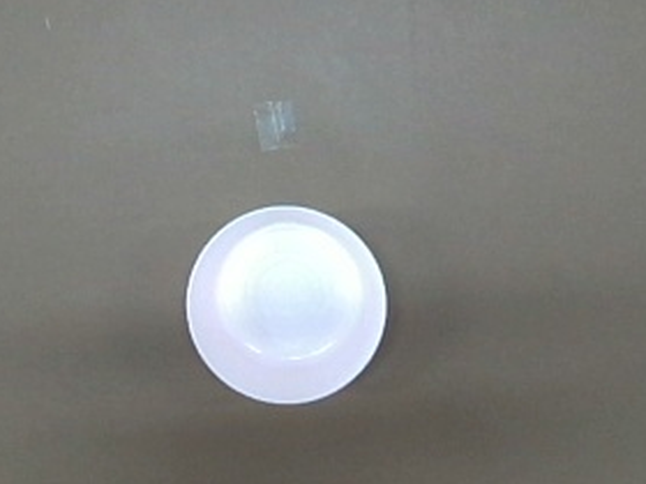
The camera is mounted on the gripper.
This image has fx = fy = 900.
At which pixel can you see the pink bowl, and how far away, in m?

(287, 307), 0.576 metres

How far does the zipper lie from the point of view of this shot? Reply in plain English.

I can't spot any zipper.

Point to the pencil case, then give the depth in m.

This photo doesn't show any pencil case.

